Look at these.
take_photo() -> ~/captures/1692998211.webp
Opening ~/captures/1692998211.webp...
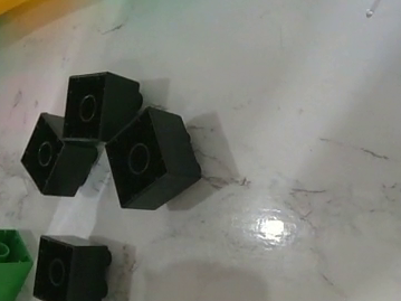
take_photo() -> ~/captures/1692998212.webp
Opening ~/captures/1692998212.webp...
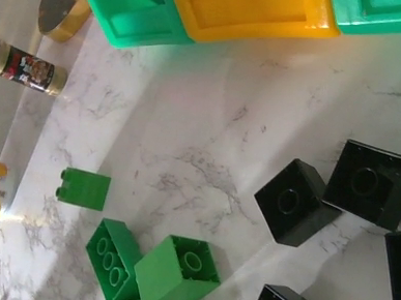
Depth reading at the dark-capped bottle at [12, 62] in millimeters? About 489mm.
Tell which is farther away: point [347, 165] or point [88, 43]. Point [88, 43].
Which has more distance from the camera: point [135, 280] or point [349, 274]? Point [135, 280].
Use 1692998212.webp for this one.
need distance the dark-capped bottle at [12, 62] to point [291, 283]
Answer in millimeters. About 416mm.
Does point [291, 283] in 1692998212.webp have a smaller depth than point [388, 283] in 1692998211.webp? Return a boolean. False
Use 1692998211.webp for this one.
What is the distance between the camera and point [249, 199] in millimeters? About 171mm.
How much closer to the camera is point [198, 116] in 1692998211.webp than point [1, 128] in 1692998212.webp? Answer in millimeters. 481mm.
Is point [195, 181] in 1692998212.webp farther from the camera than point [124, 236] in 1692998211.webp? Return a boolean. True
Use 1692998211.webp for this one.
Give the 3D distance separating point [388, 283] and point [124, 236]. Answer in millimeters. About 130mm.
